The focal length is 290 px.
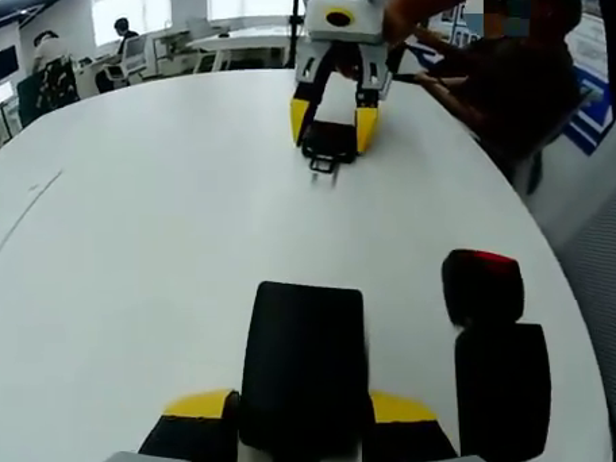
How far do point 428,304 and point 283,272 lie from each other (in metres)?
0.098

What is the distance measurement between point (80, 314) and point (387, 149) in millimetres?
340

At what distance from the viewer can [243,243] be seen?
199 millimetres

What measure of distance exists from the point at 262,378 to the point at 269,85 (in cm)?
52.4

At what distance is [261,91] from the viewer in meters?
0.466

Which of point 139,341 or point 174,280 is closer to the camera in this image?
point 139,341

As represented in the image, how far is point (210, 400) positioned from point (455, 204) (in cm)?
25.9

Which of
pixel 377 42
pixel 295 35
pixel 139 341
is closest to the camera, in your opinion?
pixel 139 341

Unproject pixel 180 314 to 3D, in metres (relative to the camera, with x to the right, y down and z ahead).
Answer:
(-0.077, 0.049, 0.155)

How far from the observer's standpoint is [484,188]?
0.280 m

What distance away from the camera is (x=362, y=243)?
0.205 m

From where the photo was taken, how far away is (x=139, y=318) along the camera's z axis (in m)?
0.150

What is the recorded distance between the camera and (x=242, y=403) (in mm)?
88

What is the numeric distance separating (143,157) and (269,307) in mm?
277

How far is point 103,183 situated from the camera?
255mm

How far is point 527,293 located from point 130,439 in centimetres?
28.9

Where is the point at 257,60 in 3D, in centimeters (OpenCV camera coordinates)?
(-43.1, -153.7, 219.8)

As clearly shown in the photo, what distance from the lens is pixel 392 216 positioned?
230 mm

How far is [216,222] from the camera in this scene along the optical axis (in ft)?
0.702

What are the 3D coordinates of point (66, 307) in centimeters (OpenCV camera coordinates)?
(-17.5, 5.1, 14.7)

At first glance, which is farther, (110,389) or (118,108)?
(118,108)

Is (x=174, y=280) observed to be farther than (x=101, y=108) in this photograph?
No

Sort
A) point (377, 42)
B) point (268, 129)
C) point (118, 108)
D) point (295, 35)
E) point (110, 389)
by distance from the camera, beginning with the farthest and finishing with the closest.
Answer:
point (295, 35) → point (118, 108) → point (268, 129) → point (377, 42) → point (110, 389)
